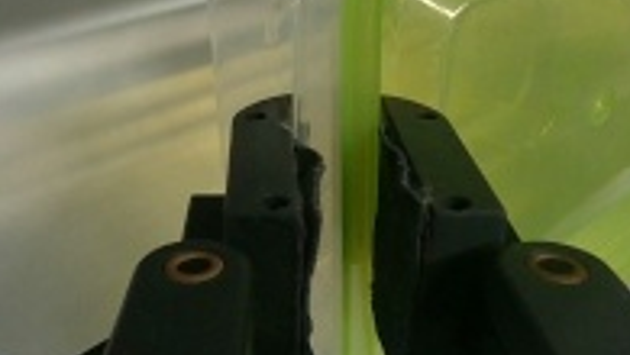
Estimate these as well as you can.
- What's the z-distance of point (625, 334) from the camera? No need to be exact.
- 6 centimetres.
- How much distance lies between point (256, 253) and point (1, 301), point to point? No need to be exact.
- 8 centimetres.
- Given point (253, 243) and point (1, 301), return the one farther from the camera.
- Point (1, 301).
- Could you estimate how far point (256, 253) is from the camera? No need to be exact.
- 8 centimetres.
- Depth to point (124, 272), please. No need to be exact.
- 15 centimetres.
